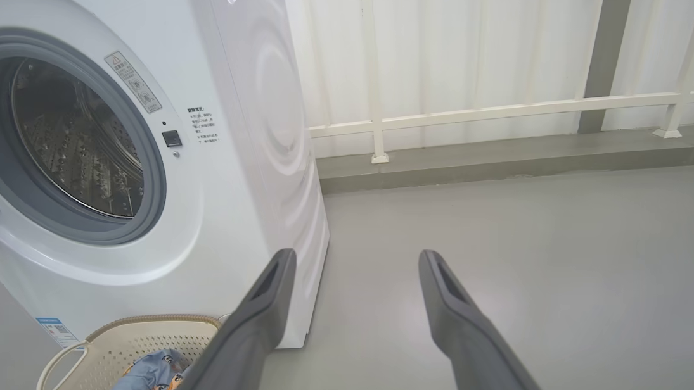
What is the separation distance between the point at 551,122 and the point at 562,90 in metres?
0.180

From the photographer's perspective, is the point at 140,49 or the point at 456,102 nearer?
the point at 140,49

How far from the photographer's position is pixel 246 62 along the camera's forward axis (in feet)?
1.609

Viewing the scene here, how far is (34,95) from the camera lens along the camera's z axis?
60.8 cm

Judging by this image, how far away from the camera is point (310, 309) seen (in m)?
0.698

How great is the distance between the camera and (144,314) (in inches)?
23.63

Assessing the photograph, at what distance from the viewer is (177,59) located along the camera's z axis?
389 millimetres

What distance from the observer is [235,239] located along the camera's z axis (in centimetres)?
49.7

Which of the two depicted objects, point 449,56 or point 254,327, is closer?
point 254,327

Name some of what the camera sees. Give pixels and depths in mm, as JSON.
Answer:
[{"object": "white railing", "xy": [481, 113], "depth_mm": 1285}, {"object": "low grey kerb", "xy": [513, 164], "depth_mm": 1206}]

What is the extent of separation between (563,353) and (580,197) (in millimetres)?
676

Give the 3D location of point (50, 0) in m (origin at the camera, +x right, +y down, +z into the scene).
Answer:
(-0.359, -0.237, 0.384)

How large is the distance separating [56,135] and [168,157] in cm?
42.0

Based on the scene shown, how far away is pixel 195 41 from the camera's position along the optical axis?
380mm

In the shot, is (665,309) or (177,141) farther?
(665,309)

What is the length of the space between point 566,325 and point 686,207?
687mm

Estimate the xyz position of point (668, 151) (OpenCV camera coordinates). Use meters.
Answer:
(1.190, -0.165, 1.123)

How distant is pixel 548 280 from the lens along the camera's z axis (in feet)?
2.364
